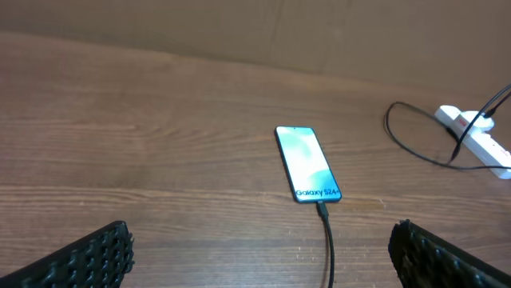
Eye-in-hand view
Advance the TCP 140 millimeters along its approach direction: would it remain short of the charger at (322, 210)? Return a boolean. True
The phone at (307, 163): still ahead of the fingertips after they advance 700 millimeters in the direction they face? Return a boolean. False
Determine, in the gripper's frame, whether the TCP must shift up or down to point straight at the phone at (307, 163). Down
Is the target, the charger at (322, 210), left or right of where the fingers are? Right
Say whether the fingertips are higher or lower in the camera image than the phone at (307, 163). Lower
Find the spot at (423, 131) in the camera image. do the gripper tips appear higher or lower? Lower
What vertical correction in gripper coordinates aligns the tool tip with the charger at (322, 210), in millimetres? Down by 171 millimeters
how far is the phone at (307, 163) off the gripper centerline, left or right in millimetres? Right by 84 millimeters
